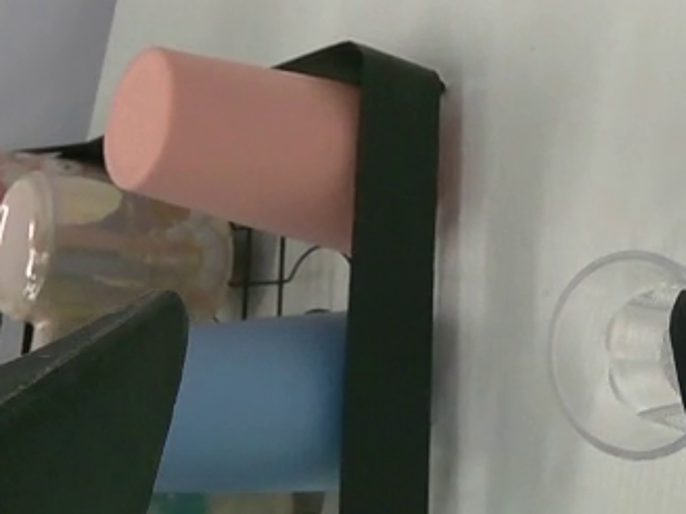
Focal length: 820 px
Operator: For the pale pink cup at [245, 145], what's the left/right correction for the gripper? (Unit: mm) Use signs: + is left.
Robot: 78
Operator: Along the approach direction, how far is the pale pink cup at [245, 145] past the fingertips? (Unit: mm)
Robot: 151
